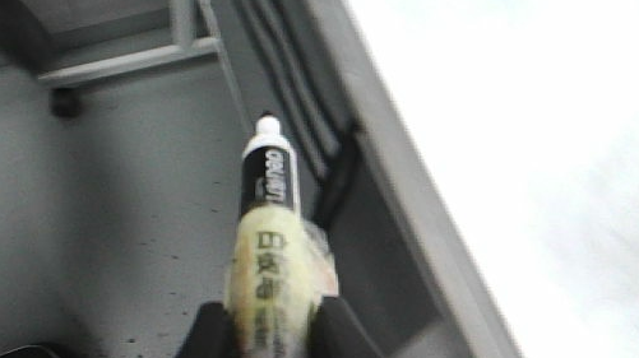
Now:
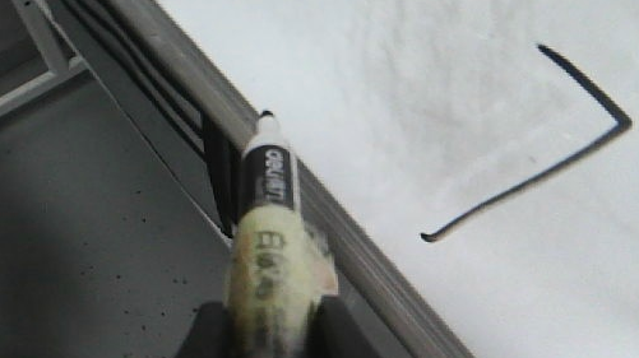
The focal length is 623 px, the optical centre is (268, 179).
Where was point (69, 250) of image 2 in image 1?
[139, 218]
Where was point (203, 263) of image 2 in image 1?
hidden
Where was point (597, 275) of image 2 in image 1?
out of view
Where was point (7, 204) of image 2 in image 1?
[96, 157]
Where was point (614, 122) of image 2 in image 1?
out of view
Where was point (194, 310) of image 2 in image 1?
hidden
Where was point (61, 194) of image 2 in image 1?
[148, 163]
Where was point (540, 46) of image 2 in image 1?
out of view
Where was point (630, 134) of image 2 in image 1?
out of view
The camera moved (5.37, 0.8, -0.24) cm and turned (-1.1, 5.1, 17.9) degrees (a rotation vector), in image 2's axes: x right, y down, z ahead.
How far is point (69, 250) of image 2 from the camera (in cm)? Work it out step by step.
Same point in image 1: (139, 218)
Lens distortion: small
Without the rotation = (139, 218) rotated by (1.1, -5.1, -17.9) degrees = (98, 254)
Shift in x = 98 − 69 = 29 px
Pixels from centre = 98 − 268 = -170 px
Depth = (focal length × move right − pixels from centre × move ahead) ÷ shift = (623 × 5.37 − (-170) × (-0.24)) ÷ 29 = (3345.51 − 40.8) ÷ 29 = 3304.71 ÷ 29 = 114.0 cm
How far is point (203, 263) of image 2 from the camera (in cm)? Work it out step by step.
Same point in image 1: hidden, so can't triangulate
Estimated depth ≈ 113.3 cm
